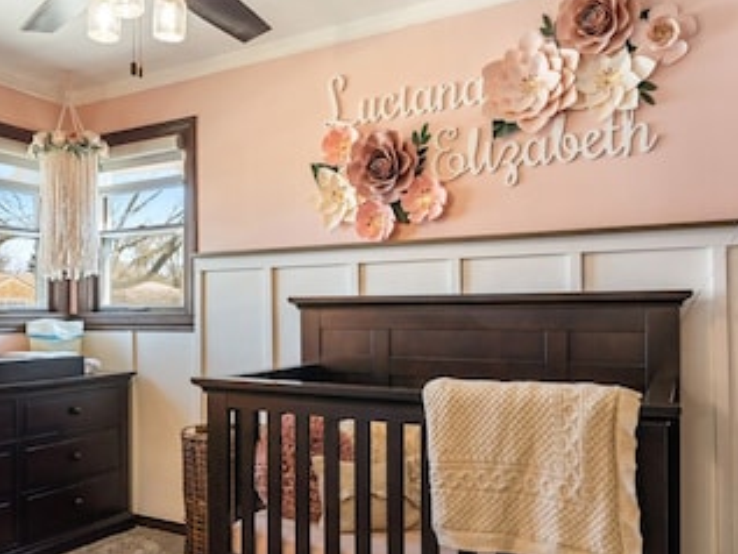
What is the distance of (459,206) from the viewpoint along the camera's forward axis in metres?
2.84

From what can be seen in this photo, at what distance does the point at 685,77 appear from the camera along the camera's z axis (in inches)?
99.2

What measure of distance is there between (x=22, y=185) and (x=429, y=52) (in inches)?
88.0

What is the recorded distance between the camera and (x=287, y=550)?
7.23ft

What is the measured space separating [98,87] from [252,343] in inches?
68.6

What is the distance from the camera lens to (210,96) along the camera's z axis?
3363 mm

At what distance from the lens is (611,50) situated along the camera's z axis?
2.59 m

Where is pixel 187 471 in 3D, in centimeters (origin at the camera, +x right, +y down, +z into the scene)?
(-83, 89, 296)

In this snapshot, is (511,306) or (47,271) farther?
(47,271)

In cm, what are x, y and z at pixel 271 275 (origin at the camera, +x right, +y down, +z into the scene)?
(-47, 0, 316)

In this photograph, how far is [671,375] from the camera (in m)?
2.36

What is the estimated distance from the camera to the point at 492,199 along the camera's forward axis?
2783 mm

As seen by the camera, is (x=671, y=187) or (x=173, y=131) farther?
(x=173, y=131)

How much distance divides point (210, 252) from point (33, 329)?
105 cm

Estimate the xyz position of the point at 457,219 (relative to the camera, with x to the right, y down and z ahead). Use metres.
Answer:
(0.34, -0.23, 2.84)

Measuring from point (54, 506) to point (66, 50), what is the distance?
2165 millimetres

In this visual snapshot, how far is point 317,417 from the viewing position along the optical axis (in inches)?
86.5

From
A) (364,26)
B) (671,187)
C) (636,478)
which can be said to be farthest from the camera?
(364,26)

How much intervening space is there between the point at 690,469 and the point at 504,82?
1.53m

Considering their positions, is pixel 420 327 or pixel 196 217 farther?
pixel 196 217

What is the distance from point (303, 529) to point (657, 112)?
188cm

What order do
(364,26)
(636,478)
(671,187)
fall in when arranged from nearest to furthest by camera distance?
1. (636,478)
2. (671,187)
3. (364,26)

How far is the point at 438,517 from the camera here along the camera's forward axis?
1891 mm
